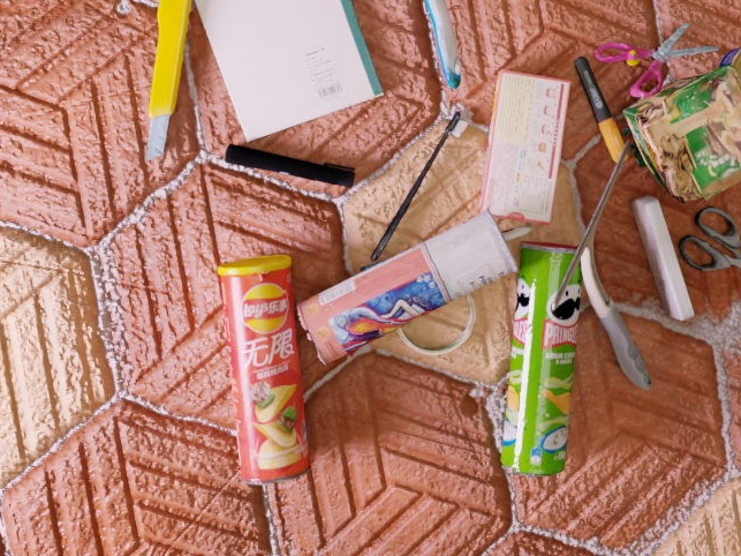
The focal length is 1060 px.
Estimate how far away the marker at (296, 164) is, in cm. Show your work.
Opposite edges: (225, 153), (354, 178)
Real span parallel to the image plane ≈ 13.5 cm
Apparent span = √((354 - 225)² + (178 - 153)²) = 131 px
Depth = focal length · real span / apparent span = 1060 · 13.5 / 131 = 109.2 cm
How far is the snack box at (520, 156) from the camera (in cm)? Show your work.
Opposite edges: (536, 74), (516, 220)
Real span parallel to the image plane ≈ 15.7 cm
Apparent span = √((536 - 516)² + (220 - 74)²) = 147 px
Depth = focal length · real span / apparent span = 1060 · 15.7 / 147 = 113.2 cm
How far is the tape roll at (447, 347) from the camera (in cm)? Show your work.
Opposite edges: (400, 340), (475, 303)
Real span parallel to the image plane ≈ 8.9 cm
Apparent span = √((475 - 400)² + (340 - 303)²) = 84 px
Depth = focal length · real span / apparent span = 1060 · 8.9 / 84 = 112.3 cm
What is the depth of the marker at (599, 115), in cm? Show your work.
Opposite edges: (576, 57), (620, 155)
Real span parallel to the image plane ≈ 11.6 cm
Apparent span = √((620 - 576)² + (155 - 57)²) = 107 px
Depth = focal length · real span / apparent span = 1060 · 11.6 / 107 = 114.9 cm
